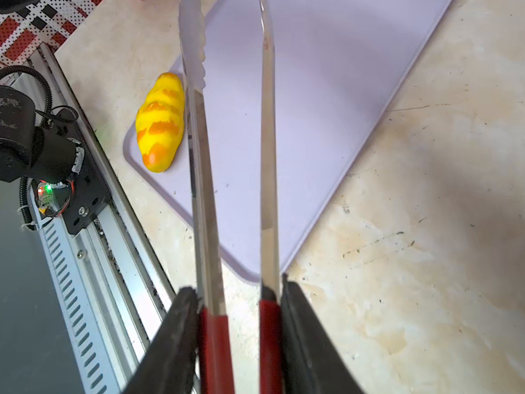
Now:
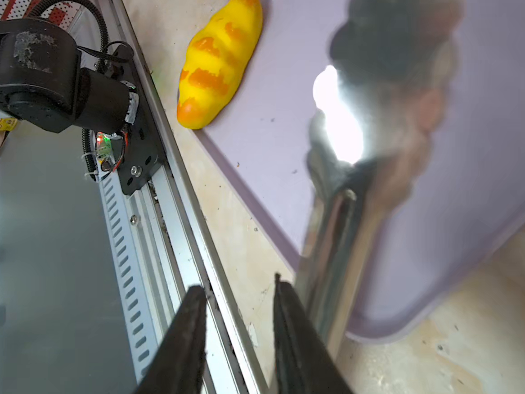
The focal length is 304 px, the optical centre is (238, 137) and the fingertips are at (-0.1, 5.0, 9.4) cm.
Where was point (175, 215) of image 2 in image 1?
[121, 243]
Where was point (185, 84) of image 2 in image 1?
[146, 135]
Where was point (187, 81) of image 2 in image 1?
[148, 132]
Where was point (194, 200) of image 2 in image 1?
[138, 227]
